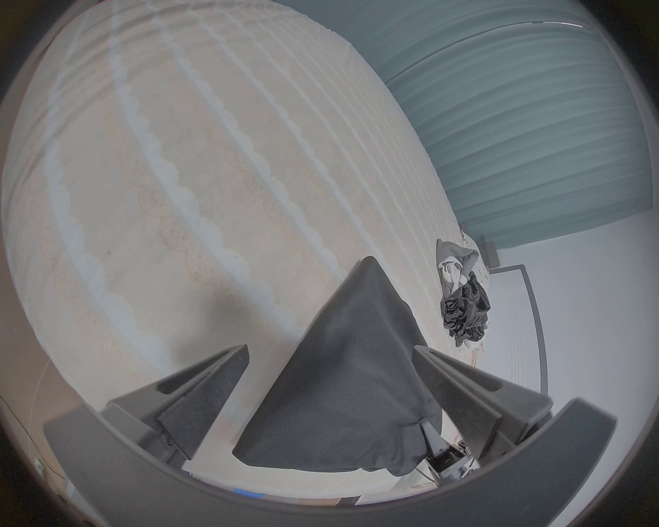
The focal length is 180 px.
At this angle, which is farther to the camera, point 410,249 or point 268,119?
point 410,249

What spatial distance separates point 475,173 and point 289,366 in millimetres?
1666

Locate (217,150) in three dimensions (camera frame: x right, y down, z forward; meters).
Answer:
(-0.093, -0.095, 0.120)

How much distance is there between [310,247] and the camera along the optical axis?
6.64 inches

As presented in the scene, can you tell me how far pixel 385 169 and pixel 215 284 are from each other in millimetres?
369

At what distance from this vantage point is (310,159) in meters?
0.192

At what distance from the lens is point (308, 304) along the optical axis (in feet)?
0.508

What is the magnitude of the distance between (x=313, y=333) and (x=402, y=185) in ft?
1.286

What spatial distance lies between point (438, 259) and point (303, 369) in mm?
487

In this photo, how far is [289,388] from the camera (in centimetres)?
11.8

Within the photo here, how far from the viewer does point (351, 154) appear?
25.5 centimetres

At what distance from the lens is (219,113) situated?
122mm

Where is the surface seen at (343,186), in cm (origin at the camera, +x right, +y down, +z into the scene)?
(2.1, -10.2, 22.3)

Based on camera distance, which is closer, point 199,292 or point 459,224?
point 199,292

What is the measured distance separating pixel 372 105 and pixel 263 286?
59.1cm

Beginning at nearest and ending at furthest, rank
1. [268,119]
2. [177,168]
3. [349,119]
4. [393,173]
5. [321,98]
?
[177,168] → [268,119] → [321,98] → [349,119] → [393,173]

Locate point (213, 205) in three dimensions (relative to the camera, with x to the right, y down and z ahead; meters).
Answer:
(-0.084, -0.043, 0.114)

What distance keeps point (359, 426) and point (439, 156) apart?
161.2 centimetres

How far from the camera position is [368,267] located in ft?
0.694

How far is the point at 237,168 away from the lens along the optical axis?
131mm

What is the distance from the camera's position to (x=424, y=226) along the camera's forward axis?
1.433ft

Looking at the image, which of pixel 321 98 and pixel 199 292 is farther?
pixel 321 98

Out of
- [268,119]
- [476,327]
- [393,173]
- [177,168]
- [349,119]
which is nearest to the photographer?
[177,168]
